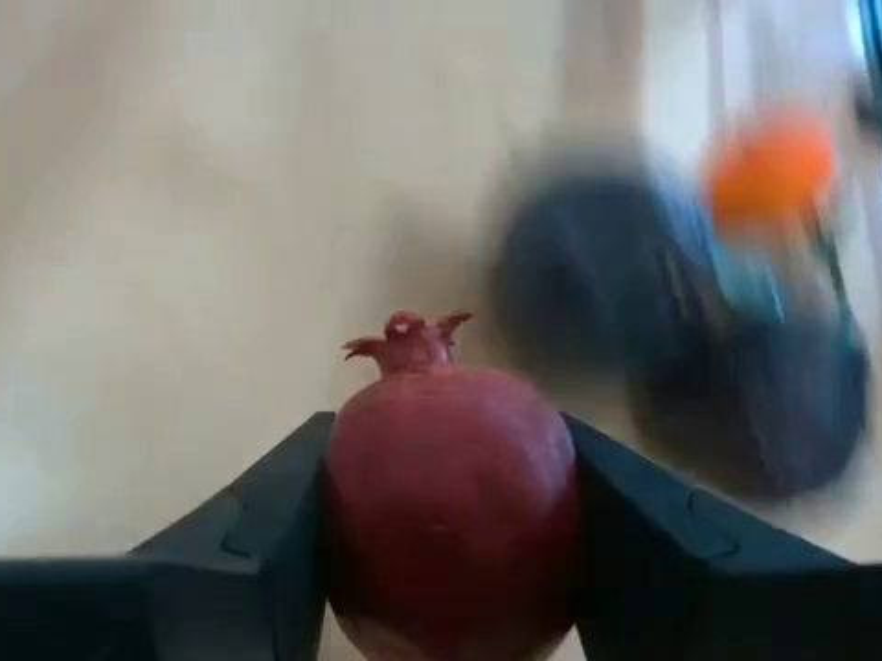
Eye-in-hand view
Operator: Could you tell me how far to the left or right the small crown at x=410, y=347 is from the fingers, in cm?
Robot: Should be 0.7 centimetres to the left.
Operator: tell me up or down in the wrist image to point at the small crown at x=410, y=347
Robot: Looks like up.
